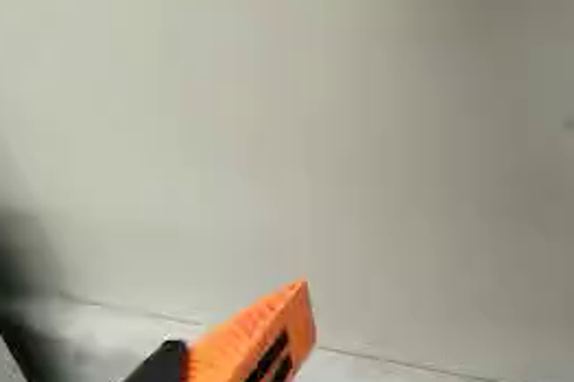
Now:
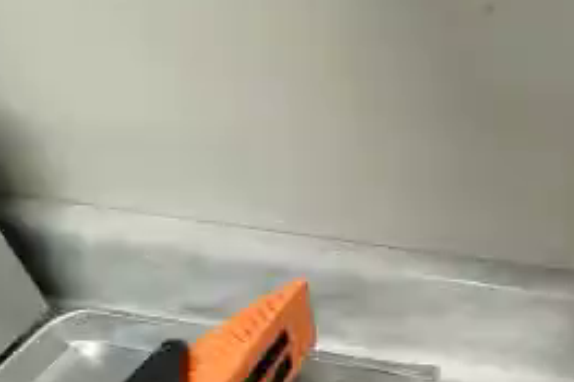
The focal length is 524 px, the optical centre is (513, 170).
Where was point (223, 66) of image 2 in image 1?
[263, 168]
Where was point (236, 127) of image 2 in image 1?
[271, 233]
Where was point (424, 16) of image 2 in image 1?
[494, 124]
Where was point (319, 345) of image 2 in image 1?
out of view
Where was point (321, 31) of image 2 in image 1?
[376, 136]
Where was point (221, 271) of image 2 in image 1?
out of view
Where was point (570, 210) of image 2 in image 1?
out of view
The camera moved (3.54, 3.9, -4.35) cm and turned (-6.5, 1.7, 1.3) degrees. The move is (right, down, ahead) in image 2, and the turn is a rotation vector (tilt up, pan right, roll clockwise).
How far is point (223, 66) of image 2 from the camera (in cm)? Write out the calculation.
Same point in image 1: (263, 168)
Lens distortion: small
Without the rotation = (263, 168) rotated by (6.5, -1.7, -1.3) degrees = (241, 114)
Disparity in y = 114 - 66 = 48 px
Pixels from centre = 114 - 170 = -56 px
Depth = (focal length · move down - pixels from centre · move ahead) / disparity = (524 · 3.9 - (-56) · (-4.35)) / 48 = (2043.6 - 243.6) / 48 = 1800 / 48 = 37.5 cm
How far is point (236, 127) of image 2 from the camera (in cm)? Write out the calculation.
Same point in image 1: (271, 233)
Lens distortion: small
Without the rotation = (271, 233) rotated by (6.5, -1.7, -1.3) degrees = (255, 179)
Disparity in y = 179 - 127 = 52 px
Pixels from centre = 179 - 170 = 9 px
Depth = (focal length · move down - pixels from centre · move ahead) / disparity = (524 · 3.9 - 9 · (-4.35)) / 52 = (2043.6 - (-39.15)) / 52 = 2082.75 / 52 = 40.1 cm
